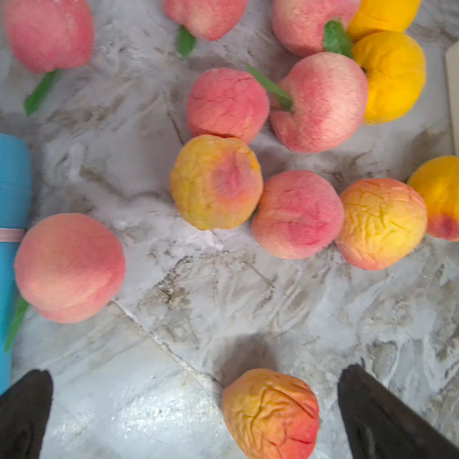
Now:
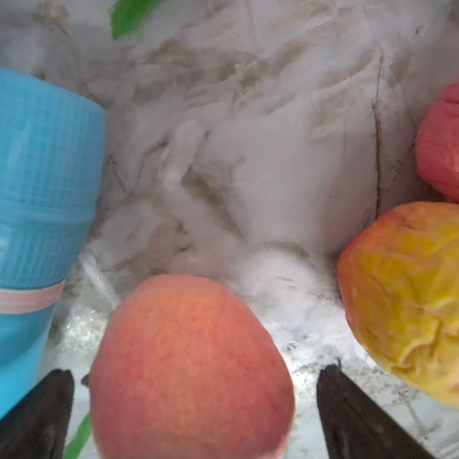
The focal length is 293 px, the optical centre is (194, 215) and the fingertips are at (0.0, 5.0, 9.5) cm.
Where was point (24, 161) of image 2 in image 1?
out of view
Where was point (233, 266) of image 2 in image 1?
[120, 212]
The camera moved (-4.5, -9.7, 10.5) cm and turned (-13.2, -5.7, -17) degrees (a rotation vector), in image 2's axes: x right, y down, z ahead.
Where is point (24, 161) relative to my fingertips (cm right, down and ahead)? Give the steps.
Same point in image 1: out of view, so can't triangulate
Depth ≈ 8.4 cm
Right of the camera = (x - centre x) × depth / focal length = (24 - 194) × 8.4 / 293 = -4.9 cm
Down from the camera = (y - centre y) × depth / focal length = (161 - 215) × 8.4 / 293 = -1.5 cm
From the fingertips = (right, down, depth) - fingertips = (-4.9, -1.5, 8.4) - (0.0, 5.0, 9.5) = (-4.9, -6.5, -1.1) cm
Between the fingers? no
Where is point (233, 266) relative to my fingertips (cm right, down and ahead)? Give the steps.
Same point in image 1: (120, 212)
Lens distortion: small
With the camera's turn undone = (120, 212) rotated by (13.2, 5.7, 17) degrees = (162, 127)
Disparity in y = 127 - 266 = -139 px
Pixels from centre = 127 - 215 = -88 px
Depth = (focal length × move down - pixels from centre × move ahead) / disparity = (293 × (-9.7) - (-88) × 10.5) / (-139) = (-2842.1 - (-924)) / (-139) = -1918.1 / (-139) = 13.8 cm
Right of the camera ≈ 1.9 cm
Down from the camera ≈ 2.2 cm
From the fingertips = (right, down, depth) - fingertips = (1.9, 2.2, 13.8) - (0.0, 5.0, 9.5) = (1.9, -2.8, 4.3) cm
Between the fingers? no
